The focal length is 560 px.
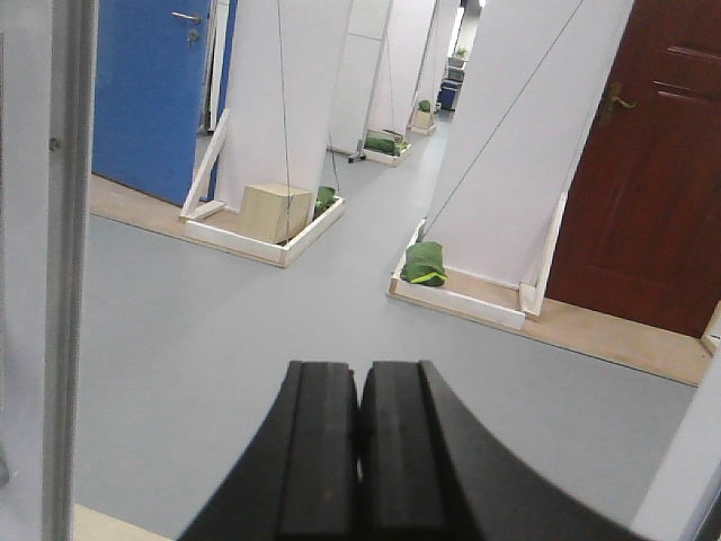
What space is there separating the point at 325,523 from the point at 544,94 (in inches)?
115.40

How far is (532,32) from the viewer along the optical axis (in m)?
2.66

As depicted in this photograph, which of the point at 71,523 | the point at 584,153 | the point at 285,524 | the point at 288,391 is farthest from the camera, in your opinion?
the point at 584,153

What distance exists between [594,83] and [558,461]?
1780mm

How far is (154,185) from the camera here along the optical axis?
3216mm

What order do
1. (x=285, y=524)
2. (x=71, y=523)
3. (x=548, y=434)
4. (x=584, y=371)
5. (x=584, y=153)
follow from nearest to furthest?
1. (x=285, y=524)
2. (x=71, y=523)
3. (x=548, y=434)
4. (x=584, y=371)
5. (x=584, y=153)

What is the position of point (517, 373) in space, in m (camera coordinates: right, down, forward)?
(0.639, 0.474, 2.231)

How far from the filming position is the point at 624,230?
2841 millimetres

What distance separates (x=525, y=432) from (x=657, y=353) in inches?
45.86

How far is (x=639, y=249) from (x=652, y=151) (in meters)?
0.49

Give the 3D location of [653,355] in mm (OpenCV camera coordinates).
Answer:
(1383, 471, 2628)

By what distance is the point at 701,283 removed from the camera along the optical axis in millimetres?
2841

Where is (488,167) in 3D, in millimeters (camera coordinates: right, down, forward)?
(682, -449, 2898)

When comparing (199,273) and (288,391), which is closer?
(288,391)

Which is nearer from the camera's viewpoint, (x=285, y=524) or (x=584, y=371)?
(x=285, y=524)

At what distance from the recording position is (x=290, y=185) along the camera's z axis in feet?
10.14

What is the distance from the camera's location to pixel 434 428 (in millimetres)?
88

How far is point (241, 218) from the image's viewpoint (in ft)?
9.01

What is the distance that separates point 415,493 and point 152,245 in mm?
2748

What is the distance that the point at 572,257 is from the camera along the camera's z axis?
2.94 m

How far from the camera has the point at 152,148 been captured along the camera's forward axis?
10.339ft

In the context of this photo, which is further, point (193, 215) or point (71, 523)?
point (193, 215)

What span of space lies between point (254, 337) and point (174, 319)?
0.981ft
